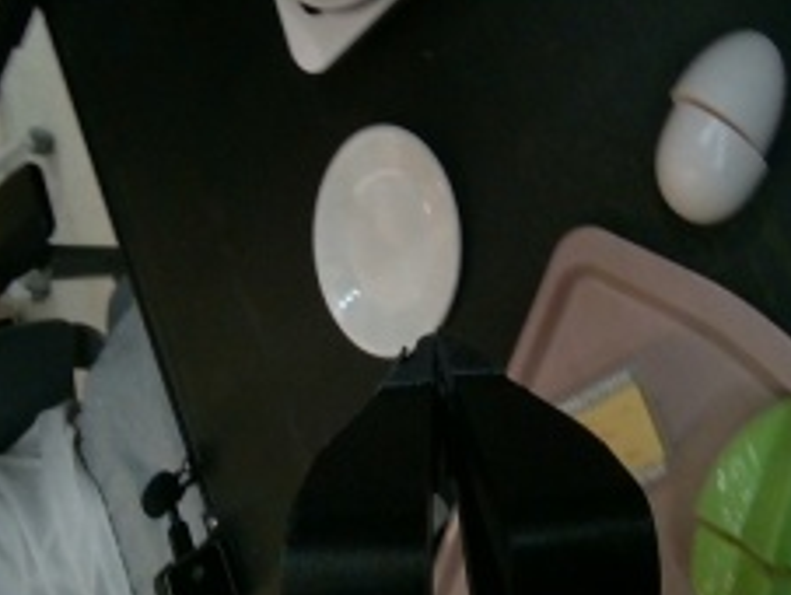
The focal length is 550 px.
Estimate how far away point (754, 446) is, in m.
0.23
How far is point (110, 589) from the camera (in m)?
0.55
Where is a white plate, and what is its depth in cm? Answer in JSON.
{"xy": [386, 225], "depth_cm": 32.2}
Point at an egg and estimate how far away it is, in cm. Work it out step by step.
Position in the image: (722, 124)
Edge pixels: (674, 112), (771, 140)
Size in the image = sqrt((771 - 674)**2 + (140 - 112)**2) = 101 px
True size ~ 4.0 cm
Distance from the camera = focal length * true size / size in the image = 550 * 4.0 / 101 = 21.8 cm
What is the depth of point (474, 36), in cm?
29.2
